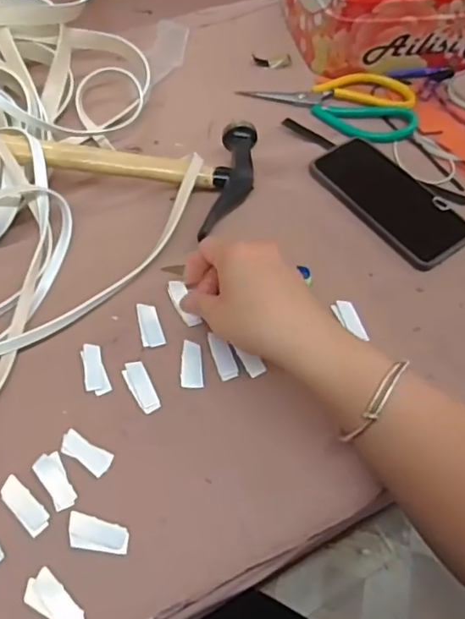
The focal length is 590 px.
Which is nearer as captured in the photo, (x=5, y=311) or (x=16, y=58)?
(x=5, y=311)

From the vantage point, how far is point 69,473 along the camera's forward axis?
0.393 metres

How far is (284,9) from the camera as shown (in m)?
0.728

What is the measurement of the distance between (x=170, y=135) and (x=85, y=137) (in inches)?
3.56

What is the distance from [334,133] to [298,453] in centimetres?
35.5

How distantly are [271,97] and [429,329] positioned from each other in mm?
302

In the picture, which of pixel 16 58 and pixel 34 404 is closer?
pixel 34 404

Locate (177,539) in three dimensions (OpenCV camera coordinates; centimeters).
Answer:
(-3.7, 14.5, 38.8)

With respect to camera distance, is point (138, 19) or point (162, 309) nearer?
point (162, 309)

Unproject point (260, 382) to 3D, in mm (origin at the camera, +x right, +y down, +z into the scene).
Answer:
(19, 53, 450)

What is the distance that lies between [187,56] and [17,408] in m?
0.459

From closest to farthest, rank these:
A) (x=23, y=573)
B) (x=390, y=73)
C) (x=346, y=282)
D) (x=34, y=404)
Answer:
(x=23, y=573) → (x=34, y=404) → (x=346, y=282) → (x=390, y=73)

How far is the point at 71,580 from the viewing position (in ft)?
1.189

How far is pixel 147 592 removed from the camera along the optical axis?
37.0cm

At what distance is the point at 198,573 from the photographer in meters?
0.382

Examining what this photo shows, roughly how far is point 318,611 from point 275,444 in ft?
2.205

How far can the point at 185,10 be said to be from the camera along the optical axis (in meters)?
0.720

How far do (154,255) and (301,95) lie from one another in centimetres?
28.5

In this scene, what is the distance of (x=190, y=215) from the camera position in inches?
19.98

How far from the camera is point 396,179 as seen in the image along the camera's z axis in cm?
59.2

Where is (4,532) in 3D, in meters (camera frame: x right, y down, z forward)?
(-0.144, 0.140, 0.370)

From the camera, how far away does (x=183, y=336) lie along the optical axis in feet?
1.500

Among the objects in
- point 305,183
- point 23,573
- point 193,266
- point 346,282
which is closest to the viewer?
point 23,573
